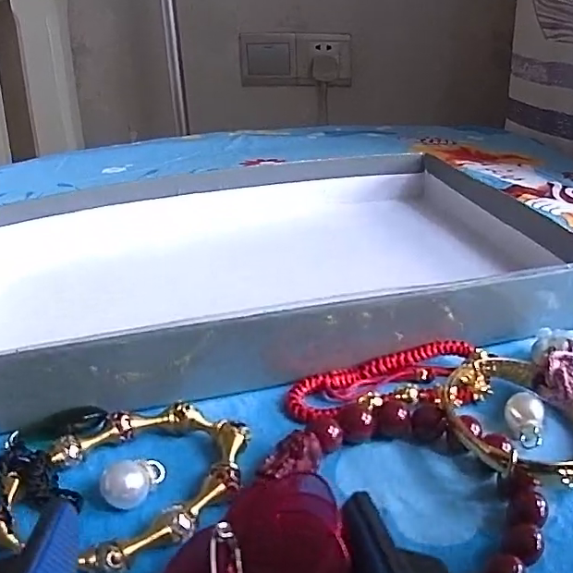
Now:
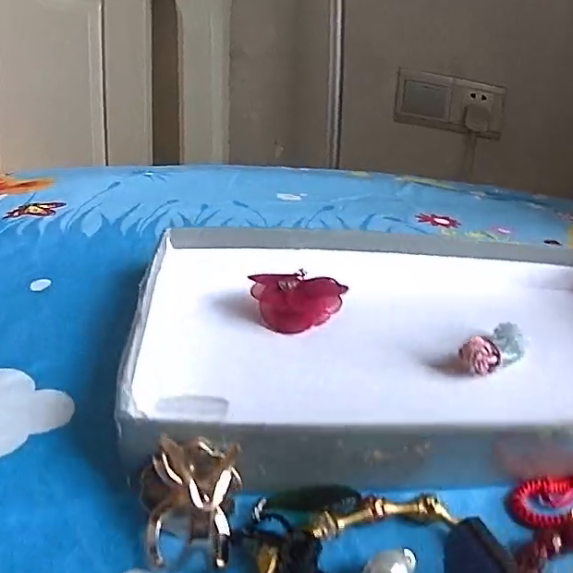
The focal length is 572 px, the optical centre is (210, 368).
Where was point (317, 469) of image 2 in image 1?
[68, 396]
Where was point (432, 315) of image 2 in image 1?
[233, 242]
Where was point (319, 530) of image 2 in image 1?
[61, 452]
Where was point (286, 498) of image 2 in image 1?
[34, 427]
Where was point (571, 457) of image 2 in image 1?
[363, 346]
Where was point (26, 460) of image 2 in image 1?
out of view
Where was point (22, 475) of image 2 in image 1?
out of view
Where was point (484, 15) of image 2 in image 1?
out of view
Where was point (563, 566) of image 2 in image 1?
[352, 456]
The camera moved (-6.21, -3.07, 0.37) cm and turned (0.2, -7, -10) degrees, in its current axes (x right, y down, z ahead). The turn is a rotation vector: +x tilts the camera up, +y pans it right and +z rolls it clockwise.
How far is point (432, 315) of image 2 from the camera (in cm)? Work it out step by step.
Same point in image 1: (233, 242)
Lens distortion: too large to triangulate
Estimated depth: about 29.0 cm
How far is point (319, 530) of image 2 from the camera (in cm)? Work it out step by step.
Same point in image 1: (61, 452)
Lens distortion: too large to triangulate
Estimated depth: about 17.0 cm
